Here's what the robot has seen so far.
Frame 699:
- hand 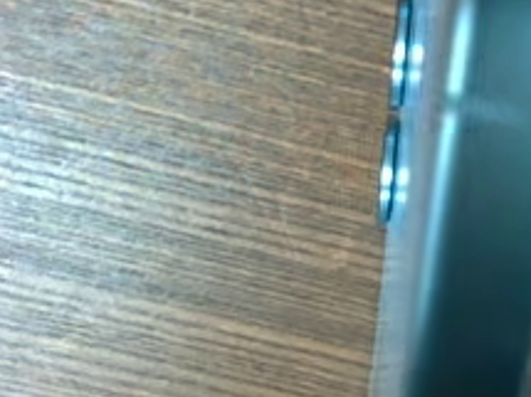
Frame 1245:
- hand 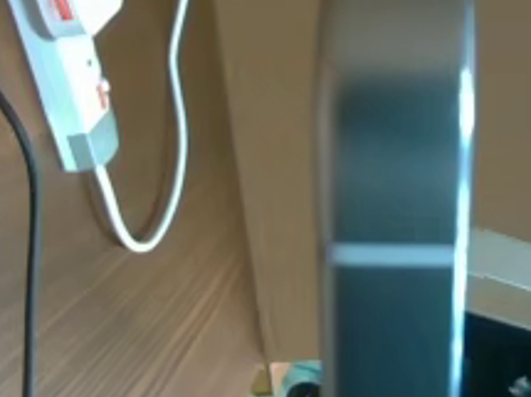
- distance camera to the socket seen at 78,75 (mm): 567
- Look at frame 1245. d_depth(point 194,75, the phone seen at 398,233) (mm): 814
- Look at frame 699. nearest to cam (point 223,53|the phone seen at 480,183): phone seen at 480,183
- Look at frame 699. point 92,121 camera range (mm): 124
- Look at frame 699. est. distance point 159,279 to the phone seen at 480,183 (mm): 91
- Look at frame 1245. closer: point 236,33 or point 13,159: point 13,159
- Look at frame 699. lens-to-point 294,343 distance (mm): 135
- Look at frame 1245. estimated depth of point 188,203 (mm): 828
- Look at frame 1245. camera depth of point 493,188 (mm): 918
